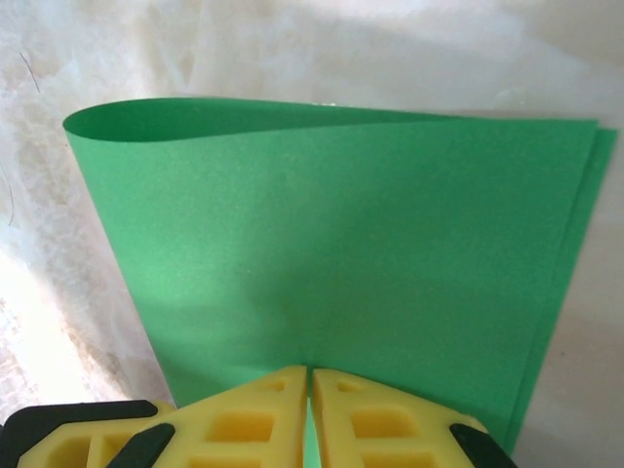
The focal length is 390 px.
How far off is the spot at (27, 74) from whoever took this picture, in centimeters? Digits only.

12.3

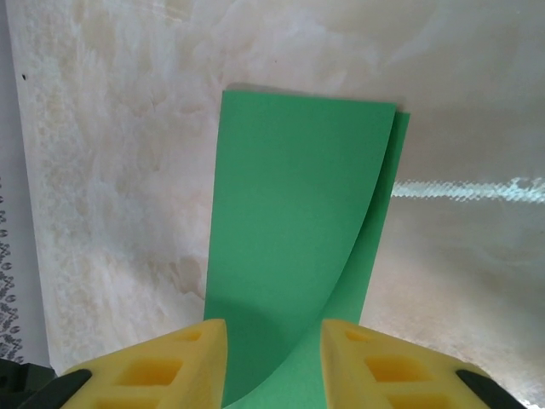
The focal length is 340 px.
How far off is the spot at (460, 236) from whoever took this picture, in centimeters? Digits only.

10.2

